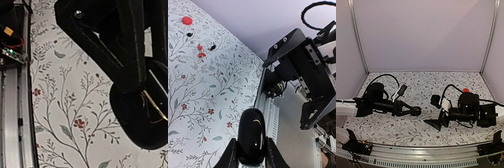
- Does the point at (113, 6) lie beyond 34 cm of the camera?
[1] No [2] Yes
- 1
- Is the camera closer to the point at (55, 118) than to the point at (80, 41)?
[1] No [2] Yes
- 1
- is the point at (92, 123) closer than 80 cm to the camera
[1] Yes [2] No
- 1
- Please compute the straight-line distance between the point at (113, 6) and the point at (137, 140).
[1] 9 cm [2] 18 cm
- 1
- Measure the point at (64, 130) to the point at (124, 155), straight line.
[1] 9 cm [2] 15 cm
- 1
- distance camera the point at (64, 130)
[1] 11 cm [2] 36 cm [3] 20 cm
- 2
